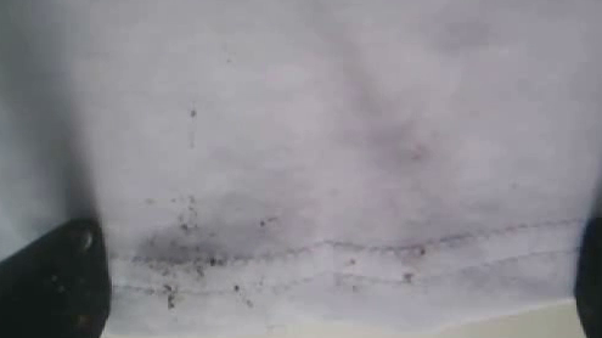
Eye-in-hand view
1. tool tip to the hem at pixel <355, 260>, distance please
I need it in inches. Number only.
0.1
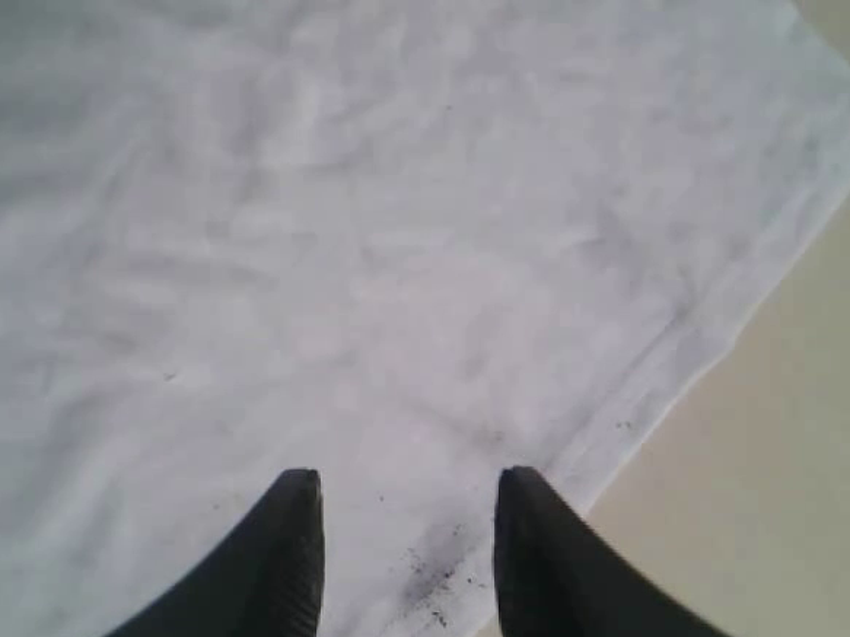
2. tool tip to the hem at pixel <672, 352>, distance please
I need it in inches. Number only.
6.6
